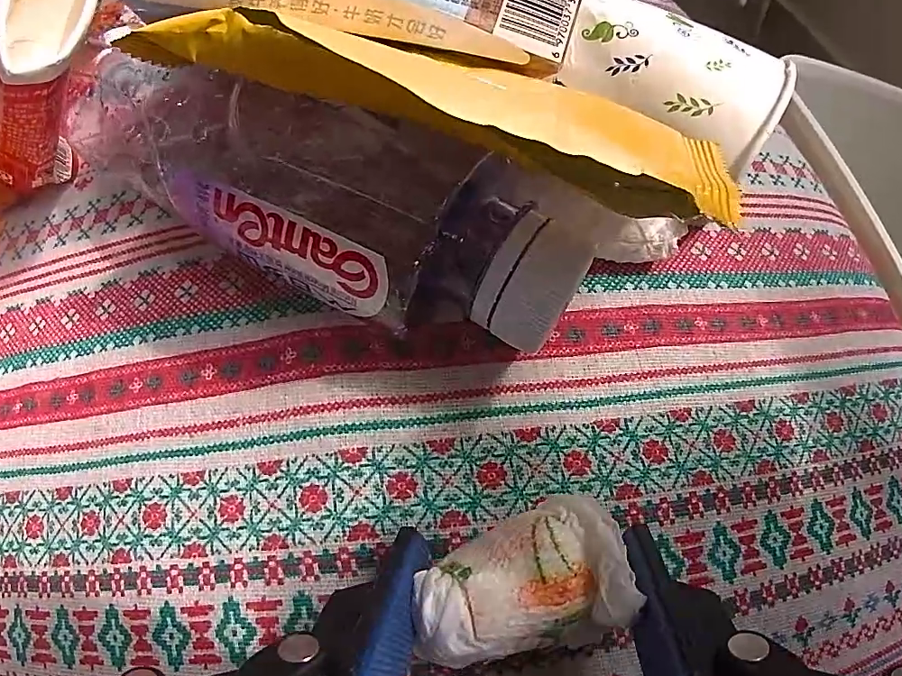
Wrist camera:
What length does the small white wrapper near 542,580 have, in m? 0.043 m
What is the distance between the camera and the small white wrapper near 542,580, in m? 0.099 m
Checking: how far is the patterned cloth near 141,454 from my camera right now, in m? 0.121 m
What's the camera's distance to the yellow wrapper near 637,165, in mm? 87 mm
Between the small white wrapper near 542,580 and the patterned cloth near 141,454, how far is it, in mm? 108 mm
